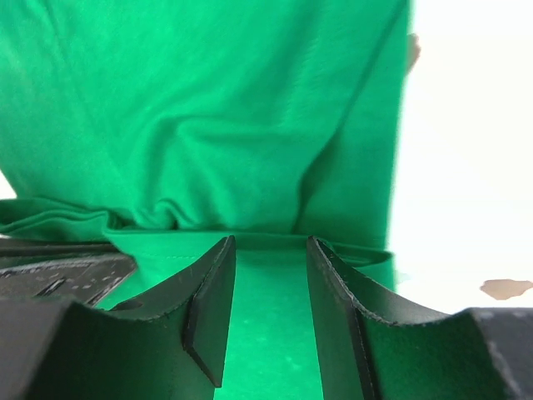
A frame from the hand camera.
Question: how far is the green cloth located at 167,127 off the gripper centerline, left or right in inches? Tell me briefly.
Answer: Looks like 1.8 inches left.

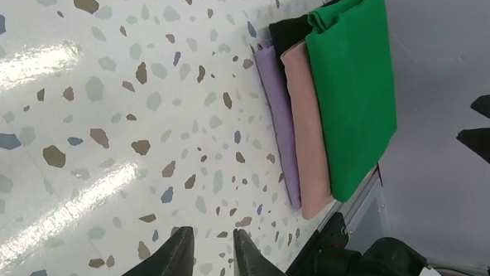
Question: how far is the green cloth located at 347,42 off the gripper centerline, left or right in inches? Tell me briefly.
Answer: Looks like 6.0 inches right.

